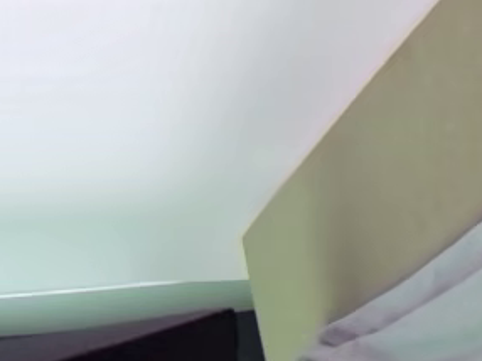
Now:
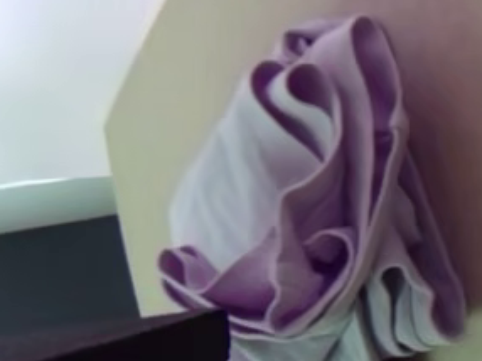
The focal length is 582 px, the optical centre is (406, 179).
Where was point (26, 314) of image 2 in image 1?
out of view
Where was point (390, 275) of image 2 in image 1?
moved
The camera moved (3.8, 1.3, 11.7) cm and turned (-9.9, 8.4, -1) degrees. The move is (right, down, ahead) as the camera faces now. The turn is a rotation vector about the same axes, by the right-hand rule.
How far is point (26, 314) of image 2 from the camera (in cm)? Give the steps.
Same point in image 1: out of view, so can't triangulate
Depth ≈ 144.3 cm
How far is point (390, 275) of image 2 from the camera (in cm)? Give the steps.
Same point in image 1: it moved, so can't triangulate
Depth ≈ 23.6 cm
